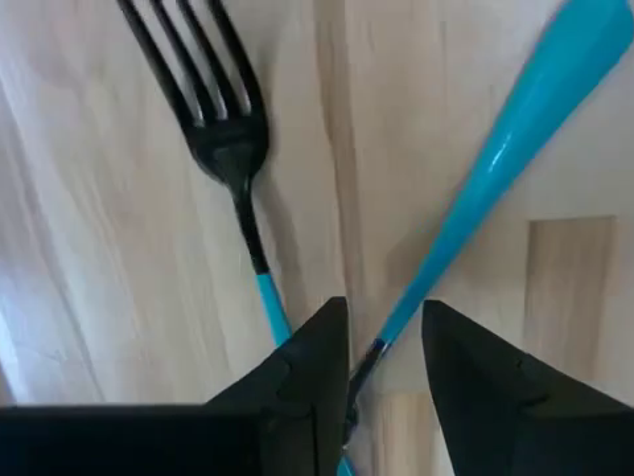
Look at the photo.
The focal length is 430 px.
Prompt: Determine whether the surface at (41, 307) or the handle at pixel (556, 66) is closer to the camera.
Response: The handle at pixel (556, 66)

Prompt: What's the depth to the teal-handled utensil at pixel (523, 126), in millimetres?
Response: 100 mm

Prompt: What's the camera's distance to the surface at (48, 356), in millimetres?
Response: 142 mm

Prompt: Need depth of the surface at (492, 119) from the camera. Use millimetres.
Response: 102 mm

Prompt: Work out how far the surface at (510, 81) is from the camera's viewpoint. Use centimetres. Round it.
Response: 10 cm

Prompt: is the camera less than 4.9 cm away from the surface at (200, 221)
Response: No

